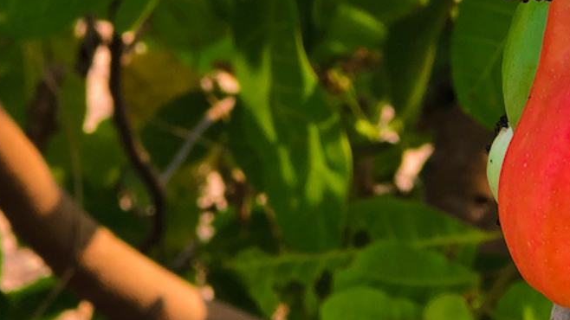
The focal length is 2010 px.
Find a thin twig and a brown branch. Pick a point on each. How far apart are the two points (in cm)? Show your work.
Thin twig: pixel (137, 145), depth ≈ 88.6 cm
Brown branch: pixel (28, 168), depth ≈ 81.8 cm
Gap across the image ≈ 3.8 cm
Depth gap = 88.6 - 81.8 = 6.8 cm
Total distance = √(gap across the image² + depth gap²) = √(3.8² + 6.8²) = 7.8 cm
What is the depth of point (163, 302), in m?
0.85
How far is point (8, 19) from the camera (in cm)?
67.1
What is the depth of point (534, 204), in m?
0.35
